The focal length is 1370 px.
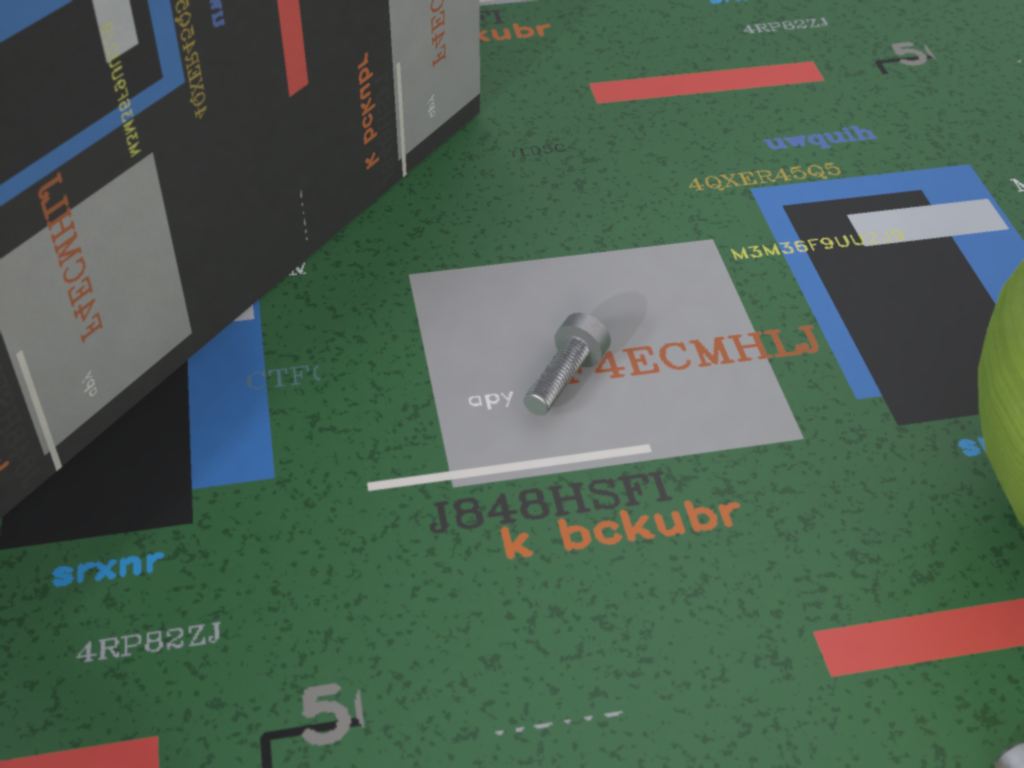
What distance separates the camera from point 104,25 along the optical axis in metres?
0.20

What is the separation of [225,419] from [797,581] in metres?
0.10

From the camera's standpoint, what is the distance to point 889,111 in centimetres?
30.9

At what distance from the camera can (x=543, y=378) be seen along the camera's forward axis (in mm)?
239

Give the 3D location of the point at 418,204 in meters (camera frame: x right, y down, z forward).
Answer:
(-0.019, -0.037, 0.284)

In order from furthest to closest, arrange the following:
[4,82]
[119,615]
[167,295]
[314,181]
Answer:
[314,181] → [167,295] → [119,615] → [4,82]

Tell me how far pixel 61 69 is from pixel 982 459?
0.16 m

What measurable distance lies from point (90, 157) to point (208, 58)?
0.090ft

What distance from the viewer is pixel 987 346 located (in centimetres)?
20.6

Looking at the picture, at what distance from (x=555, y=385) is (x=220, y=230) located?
0.215ft

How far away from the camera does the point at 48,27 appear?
191mm

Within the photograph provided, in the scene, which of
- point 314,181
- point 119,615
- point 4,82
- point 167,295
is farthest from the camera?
point 314,181

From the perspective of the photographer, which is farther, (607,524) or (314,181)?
(314,181)

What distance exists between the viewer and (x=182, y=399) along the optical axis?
244mm

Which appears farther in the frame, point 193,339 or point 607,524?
point 193,339

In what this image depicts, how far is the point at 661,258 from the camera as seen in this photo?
273 millimetres

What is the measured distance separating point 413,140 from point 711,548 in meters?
0.11

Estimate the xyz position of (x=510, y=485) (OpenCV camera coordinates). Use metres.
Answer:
(0.000, 0.017, 0.231)

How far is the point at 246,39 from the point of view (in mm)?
228

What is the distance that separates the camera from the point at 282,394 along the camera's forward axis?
0.24 metres

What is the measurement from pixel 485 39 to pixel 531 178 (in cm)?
5.6

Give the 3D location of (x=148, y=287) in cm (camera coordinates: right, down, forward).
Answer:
(-6.2, -1.6, 23.2)
